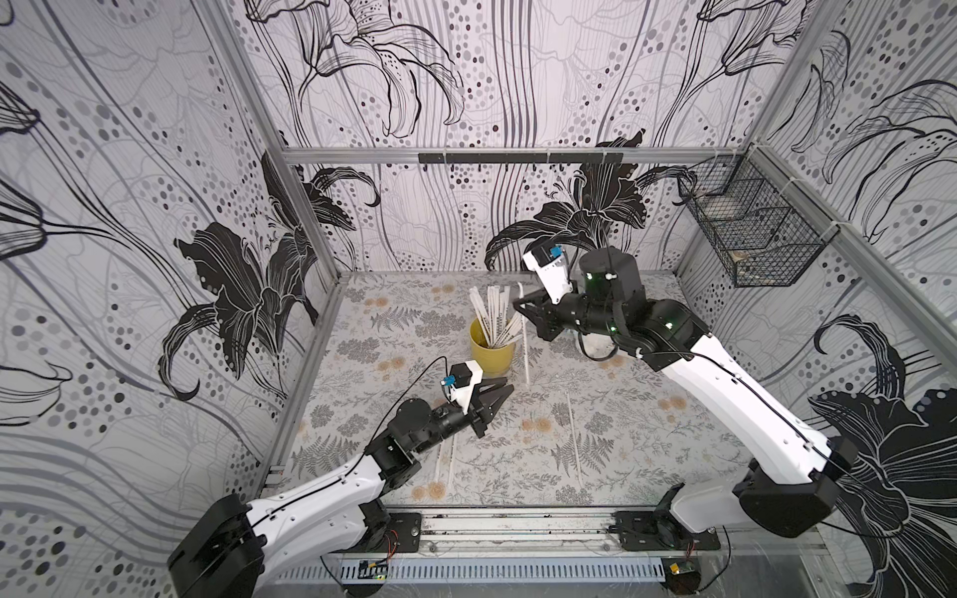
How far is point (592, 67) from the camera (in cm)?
80.8
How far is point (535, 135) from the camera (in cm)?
92.1
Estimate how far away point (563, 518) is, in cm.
78.1
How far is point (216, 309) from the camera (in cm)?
74.0
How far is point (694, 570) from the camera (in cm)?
72.8
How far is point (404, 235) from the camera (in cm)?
116.0
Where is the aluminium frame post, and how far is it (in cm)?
(217, 15), 70.1 cm
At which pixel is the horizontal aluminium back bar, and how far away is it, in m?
(512, 155), 0.951 m
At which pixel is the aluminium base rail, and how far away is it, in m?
(441, 531), 0.765 m
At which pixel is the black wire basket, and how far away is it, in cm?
(758, 220), 91.1 cm
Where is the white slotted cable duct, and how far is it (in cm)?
(597, 571), 71.2 cm
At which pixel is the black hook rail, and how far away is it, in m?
(422, 158), 0.921 m
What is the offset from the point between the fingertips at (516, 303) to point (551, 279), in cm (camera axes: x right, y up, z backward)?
4.6, 3.6, 9.8
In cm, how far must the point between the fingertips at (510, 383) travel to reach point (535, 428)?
26.2
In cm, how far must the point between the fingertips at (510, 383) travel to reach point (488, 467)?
27.0
